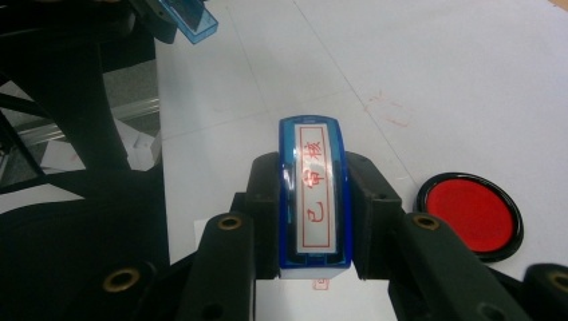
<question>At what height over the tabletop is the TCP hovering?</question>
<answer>Approx. 11.6 cm</answer>
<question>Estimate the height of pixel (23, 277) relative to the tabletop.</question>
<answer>Approx. 1.8 cm</answer>
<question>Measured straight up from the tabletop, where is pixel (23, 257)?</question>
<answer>Approx. 2.0 cm</answer>
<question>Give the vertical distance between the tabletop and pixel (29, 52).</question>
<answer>Approx. 5.2 cm</answer>
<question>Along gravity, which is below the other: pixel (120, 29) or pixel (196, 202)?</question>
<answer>Pixel (196, 202)</answer>
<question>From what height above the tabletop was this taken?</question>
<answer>Approx. 21.2 cm</answer>
